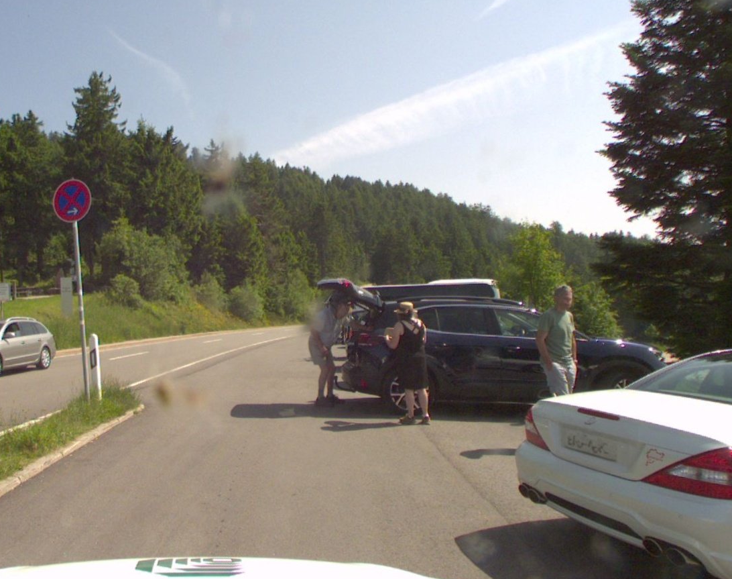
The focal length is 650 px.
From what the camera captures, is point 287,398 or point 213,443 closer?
point 213,443

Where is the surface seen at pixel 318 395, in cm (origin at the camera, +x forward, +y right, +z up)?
(1035, -84, -164)

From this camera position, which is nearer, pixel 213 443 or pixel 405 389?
pixel 213 443

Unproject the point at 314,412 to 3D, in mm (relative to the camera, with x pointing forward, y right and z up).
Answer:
(9532, -837, -1758)

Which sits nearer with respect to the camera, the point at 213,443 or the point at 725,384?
the point at 725,384

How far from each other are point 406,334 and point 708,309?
44.3 ft

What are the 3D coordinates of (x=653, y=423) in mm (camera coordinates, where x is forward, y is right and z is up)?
(4021, 1425, -710)

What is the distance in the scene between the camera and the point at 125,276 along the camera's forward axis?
146ft

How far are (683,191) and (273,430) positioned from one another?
542 inches

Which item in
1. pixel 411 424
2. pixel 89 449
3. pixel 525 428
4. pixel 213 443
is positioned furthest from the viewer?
pixel 411 424

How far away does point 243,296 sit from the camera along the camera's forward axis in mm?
71849

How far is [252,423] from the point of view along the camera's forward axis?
8.46 meters

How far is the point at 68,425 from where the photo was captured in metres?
6.86

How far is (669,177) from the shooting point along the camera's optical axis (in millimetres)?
18540

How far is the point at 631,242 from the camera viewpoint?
1994 centimetres

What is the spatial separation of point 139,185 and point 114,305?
2077cm

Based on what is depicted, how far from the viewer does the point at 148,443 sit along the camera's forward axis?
22.9 feet

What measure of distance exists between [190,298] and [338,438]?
52.4 metres

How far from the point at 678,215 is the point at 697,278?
4.67 metres

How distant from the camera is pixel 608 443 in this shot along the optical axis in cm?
418

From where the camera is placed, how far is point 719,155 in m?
17.1

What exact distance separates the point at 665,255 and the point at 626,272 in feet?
3.79

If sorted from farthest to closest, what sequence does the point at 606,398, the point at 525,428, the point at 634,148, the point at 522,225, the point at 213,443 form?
the point at 522,225, the point at 634,148, the point at 213,443, the point at 525,428, the point at 606,398
